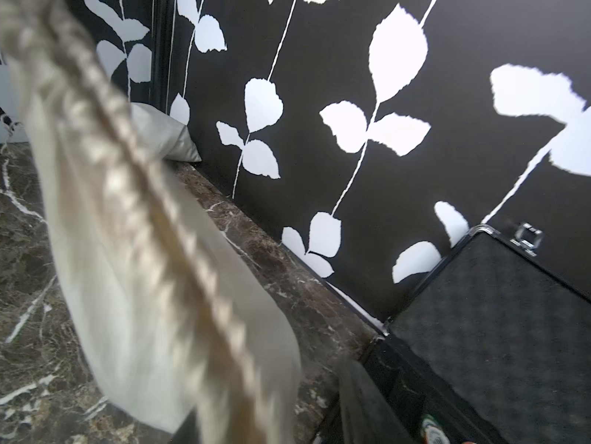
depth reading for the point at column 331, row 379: 34.9 centimeters
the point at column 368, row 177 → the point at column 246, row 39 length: 33.5 centimeters
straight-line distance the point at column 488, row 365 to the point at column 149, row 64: 85.0 centimeters
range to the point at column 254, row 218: 56.1 centimeters
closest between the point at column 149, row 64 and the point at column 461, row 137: the point at column 461, row 137
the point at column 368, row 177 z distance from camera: 42.4 centimeters
